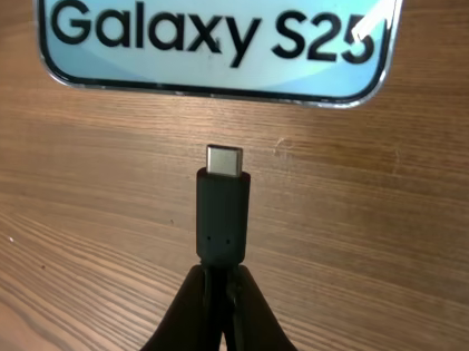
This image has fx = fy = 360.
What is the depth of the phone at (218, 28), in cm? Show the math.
Real span ≈ 6.7 cm
Edges: (38, 28), (396, 28)
Span in pixels = 396 - 38 = 358 px
Depth = focal length × real span / span in pixels = 360 × 6.7 / 358 = 6.7 cm
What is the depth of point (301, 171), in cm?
28.4
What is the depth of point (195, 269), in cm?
8.8
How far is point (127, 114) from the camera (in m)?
0.37
